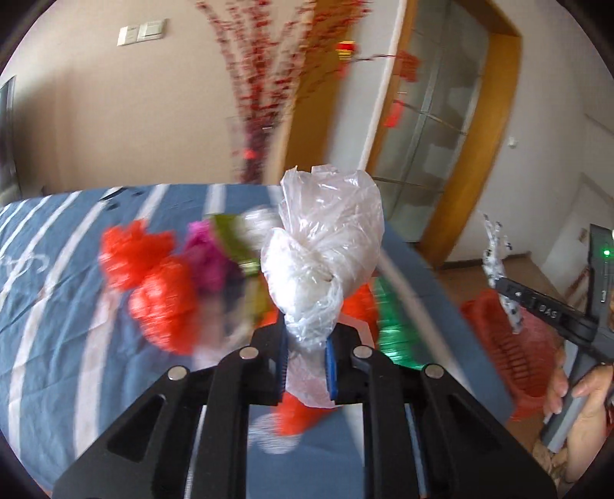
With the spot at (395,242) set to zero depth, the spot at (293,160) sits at 44 centimetres.
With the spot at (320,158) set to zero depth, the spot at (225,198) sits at -45 centimetres.
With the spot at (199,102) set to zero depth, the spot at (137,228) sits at -43 centimetres.
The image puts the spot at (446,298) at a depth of 33 centimetres.
